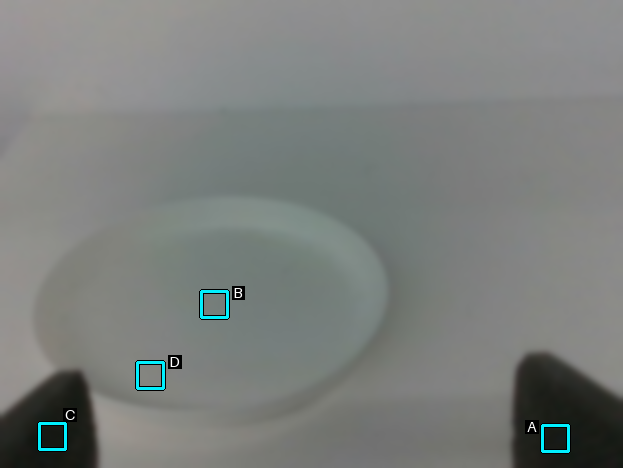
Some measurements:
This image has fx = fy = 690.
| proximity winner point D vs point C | point C |
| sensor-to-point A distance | 0.10 m |
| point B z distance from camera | 0.38 m |
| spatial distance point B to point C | 0.28 m |
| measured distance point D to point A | 0.26 m |
